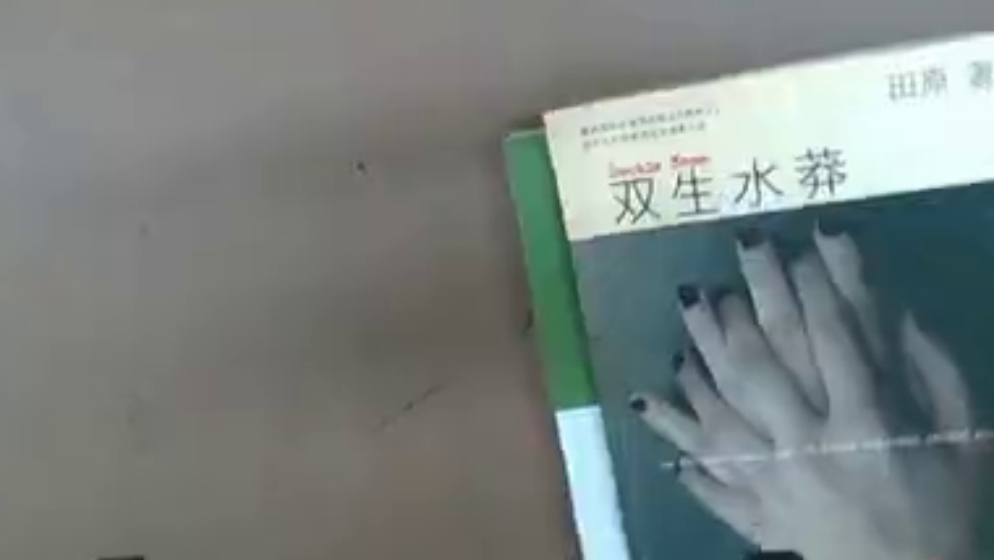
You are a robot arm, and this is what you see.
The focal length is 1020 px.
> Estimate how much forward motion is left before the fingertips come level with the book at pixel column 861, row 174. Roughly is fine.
21 cm
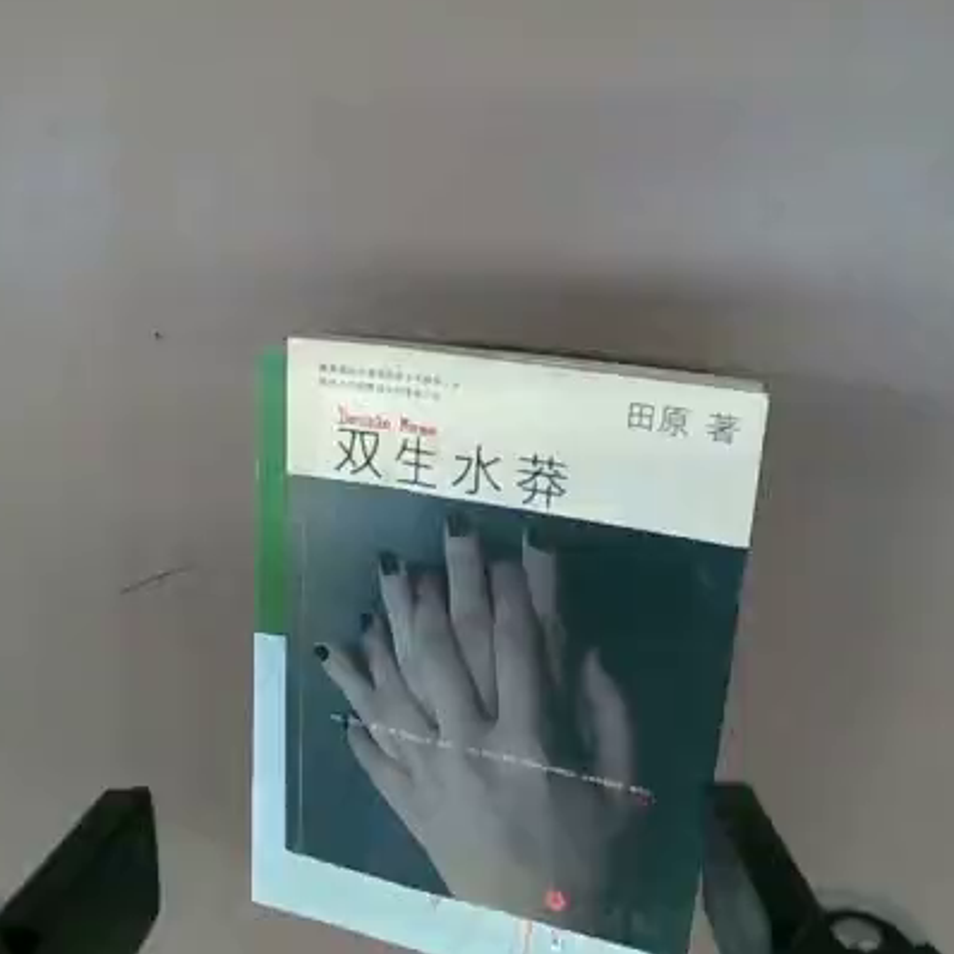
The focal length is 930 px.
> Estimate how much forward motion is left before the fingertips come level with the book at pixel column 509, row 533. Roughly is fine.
17 cm
